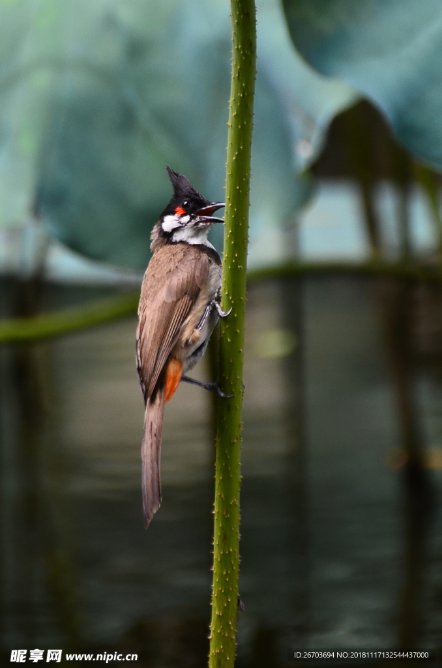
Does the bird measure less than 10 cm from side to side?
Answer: yes
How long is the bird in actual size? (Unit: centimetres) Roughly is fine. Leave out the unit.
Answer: 19
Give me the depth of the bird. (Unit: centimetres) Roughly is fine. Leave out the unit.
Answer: 61
